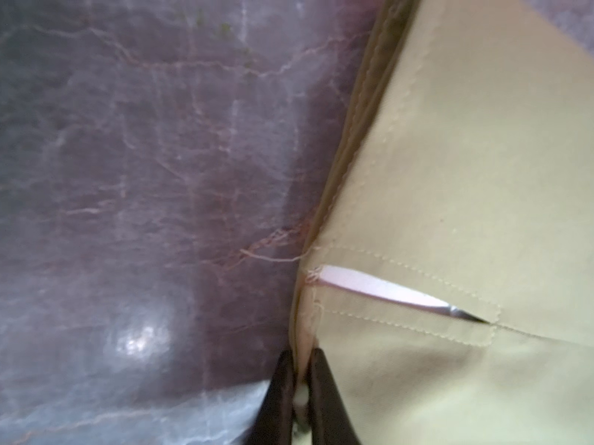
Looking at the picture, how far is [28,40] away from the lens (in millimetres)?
67

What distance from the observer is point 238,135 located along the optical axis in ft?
0.266

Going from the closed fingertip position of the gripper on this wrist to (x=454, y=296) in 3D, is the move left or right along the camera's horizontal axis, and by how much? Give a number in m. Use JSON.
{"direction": "right", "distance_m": 0.058}

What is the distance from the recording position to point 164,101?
75 millimetres

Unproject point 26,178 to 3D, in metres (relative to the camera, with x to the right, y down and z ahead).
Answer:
(-0.076, -0.012, 0.072)

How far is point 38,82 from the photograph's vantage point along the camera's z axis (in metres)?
0.069

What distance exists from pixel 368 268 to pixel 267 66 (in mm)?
73

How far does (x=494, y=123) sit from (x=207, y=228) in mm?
100

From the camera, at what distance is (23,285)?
7.6 centimetres

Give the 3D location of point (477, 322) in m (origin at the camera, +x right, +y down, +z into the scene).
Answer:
(0.069, 0.036, 0.095)

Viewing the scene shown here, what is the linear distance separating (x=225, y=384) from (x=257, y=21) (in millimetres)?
117

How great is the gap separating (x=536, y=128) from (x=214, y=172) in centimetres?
11.0

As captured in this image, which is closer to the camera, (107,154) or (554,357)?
(107,154)

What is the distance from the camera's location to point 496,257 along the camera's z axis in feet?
0.296

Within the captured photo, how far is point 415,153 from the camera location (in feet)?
0.269

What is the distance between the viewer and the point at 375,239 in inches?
3.54

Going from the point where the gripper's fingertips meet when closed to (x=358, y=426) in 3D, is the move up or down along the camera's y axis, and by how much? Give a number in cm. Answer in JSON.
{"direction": "down", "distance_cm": 2.6}

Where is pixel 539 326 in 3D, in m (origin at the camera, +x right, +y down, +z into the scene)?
(0.098, 0.039, 0.099)

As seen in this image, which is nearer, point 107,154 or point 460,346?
point 107,154

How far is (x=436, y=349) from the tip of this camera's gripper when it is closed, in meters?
0.053

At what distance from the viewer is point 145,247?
81 mm

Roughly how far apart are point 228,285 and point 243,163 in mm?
40

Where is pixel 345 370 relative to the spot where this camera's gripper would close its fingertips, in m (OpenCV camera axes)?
(0.017, 0.003, 0.002)

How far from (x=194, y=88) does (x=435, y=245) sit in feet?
0.305
